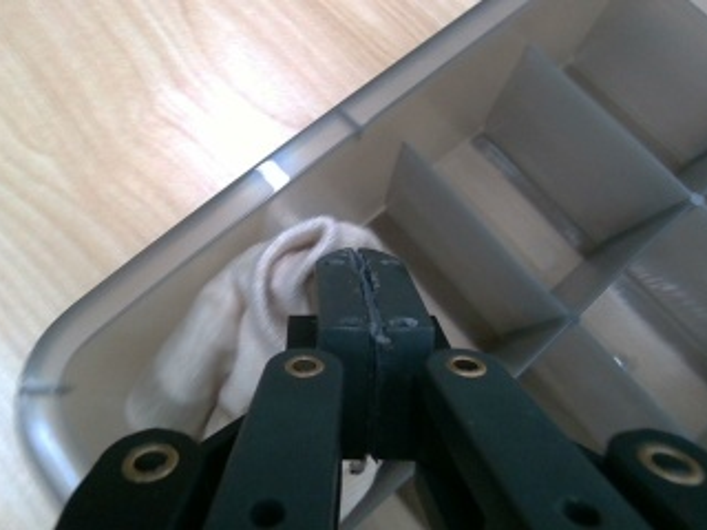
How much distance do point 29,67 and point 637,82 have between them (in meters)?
0.264

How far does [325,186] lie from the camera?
13.2 cm

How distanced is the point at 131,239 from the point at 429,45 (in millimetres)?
134

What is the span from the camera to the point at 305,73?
0.216m

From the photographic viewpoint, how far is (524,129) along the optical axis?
19.6 cm

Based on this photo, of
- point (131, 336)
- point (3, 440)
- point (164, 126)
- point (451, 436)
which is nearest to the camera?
point (451, 436)

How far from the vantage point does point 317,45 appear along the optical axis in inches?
8.68

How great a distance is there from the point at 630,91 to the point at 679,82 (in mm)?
20

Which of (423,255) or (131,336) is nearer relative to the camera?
(131,336)

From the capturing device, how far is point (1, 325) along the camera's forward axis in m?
0.175

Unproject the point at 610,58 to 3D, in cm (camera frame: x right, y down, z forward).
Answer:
(10.9, -8.8, 21.3)

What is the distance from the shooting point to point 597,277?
168 mm

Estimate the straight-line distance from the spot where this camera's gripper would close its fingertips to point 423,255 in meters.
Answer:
0.090

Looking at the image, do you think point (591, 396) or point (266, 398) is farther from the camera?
point (591, 396)

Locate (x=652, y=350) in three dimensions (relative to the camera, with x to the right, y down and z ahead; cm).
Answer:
(11.6, 3.3, 19.6)

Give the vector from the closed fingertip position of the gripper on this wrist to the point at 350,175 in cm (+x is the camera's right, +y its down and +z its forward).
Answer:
(-0.1, -3.3, 3.1)

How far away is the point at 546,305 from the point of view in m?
0.151

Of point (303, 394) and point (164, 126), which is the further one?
point (164, 126)

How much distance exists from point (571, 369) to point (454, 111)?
0.096 meters

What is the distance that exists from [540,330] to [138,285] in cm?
12.0

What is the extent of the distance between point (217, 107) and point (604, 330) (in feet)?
0.607

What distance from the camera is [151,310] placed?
112 millimetres

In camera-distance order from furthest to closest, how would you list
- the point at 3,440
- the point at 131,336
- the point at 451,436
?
the point at 3,440 → the point at 131,336 → the point at 451,436

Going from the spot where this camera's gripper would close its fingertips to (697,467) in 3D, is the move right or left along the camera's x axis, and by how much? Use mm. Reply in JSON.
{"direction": "right", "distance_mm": 39}

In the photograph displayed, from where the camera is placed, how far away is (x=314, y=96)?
21.4 cm

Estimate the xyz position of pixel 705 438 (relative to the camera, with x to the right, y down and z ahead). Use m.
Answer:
(0.131, 0.065, 0.188)

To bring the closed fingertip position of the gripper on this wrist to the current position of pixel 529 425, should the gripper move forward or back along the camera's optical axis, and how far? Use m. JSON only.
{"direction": "back", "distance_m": 0.052}
